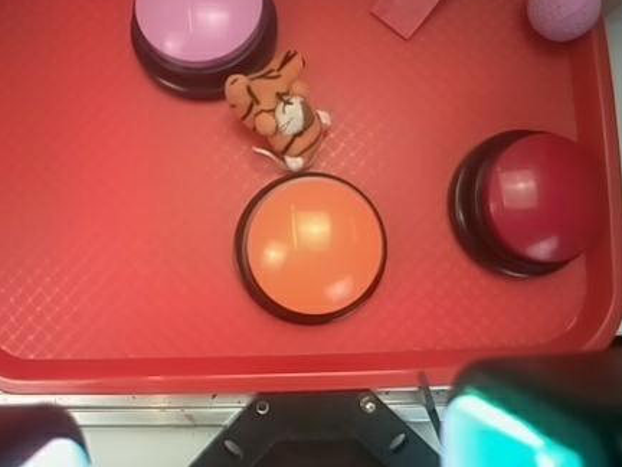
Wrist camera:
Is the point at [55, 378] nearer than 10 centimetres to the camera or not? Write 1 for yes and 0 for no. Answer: 0
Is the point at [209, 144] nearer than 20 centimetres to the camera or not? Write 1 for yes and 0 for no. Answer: 0
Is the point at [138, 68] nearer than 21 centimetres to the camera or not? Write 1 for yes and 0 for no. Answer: 0
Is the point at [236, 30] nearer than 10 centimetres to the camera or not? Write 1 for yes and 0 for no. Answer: 0
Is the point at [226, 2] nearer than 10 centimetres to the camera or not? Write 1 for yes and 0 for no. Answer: 0
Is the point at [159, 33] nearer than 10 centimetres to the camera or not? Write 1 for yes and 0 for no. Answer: 0
